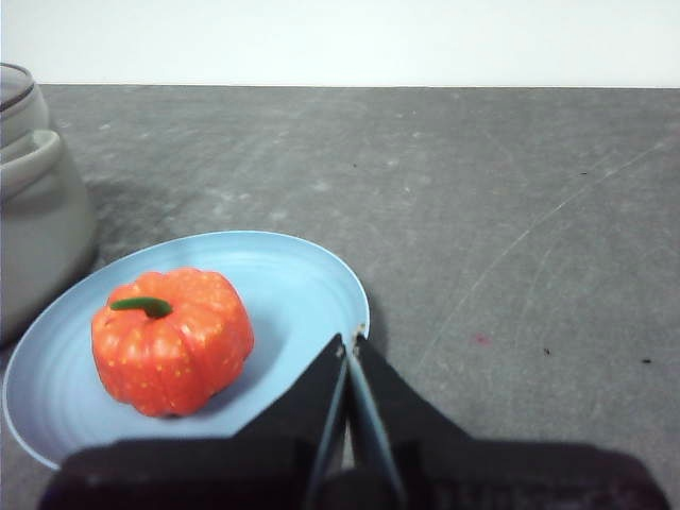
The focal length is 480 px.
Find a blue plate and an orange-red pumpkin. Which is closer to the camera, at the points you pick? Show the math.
Blue plate: at (298, 282), depth ≈ 33.7 cm
Orange-red pumpkin: at (170, 339), depth ≈ 22.9 cm
Comparison: 22.9 < 33.7
Closer: orange-red pumpkin
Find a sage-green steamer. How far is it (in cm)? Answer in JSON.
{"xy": [32, 211], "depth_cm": 28.1}
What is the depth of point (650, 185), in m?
0.430
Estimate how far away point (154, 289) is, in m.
0.256
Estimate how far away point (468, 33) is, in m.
0.679
